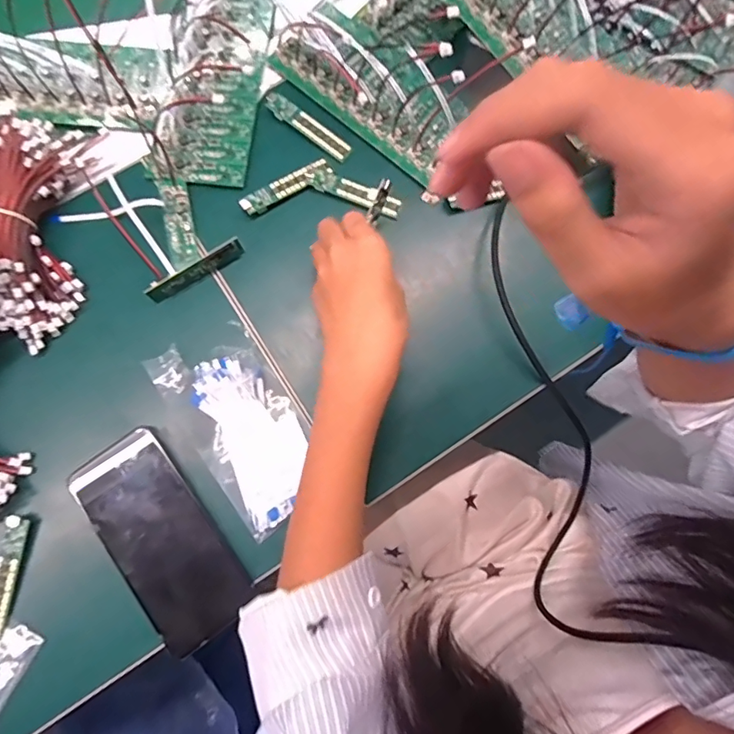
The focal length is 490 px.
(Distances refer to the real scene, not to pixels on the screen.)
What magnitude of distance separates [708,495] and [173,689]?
2.042 feet

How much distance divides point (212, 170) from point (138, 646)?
0.379 meters

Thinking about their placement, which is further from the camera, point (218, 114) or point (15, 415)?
point (218, 114)

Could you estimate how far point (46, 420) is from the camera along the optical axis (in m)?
0.380

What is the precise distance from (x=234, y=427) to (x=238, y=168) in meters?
0.217

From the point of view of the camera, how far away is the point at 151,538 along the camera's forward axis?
1.169ft

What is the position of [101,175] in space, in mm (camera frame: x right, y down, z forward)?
(-219, -159, 397)

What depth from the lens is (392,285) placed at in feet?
1.064

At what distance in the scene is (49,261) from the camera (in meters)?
0.383

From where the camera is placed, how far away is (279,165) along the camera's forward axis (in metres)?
0.415

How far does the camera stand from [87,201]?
0.409 metres

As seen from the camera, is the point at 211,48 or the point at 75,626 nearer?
the point at 75,626

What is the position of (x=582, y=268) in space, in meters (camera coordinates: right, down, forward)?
(0.067, -0.031, 0.156)

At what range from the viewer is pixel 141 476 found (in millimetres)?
365

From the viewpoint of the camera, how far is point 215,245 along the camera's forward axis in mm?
406

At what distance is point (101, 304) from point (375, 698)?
1.126ft

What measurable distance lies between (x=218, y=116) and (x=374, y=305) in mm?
246

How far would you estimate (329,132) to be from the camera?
16.58 inches

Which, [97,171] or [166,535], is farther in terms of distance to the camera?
[97,171]

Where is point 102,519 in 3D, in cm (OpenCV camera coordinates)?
(-19.3, 11.1, 35.8)

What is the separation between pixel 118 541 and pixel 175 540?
41 mm
